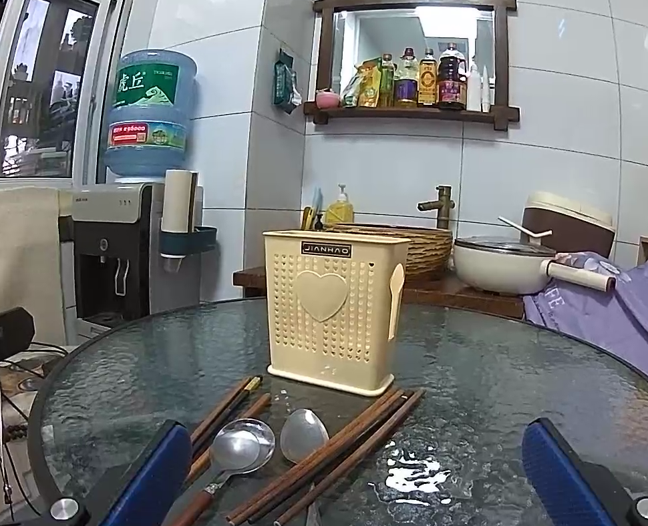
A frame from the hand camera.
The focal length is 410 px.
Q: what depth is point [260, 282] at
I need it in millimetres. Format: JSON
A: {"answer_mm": 1154}
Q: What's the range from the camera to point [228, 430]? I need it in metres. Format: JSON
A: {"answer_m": 0.284}
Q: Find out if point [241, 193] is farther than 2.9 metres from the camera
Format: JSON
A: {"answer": false}
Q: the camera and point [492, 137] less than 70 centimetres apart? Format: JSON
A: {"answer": false}
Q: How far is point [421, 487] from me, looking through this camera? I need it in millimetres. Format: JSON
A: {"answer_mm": 252}
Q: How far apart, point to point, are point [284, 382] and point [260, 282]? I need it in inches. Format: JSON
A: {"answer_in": 29.0}
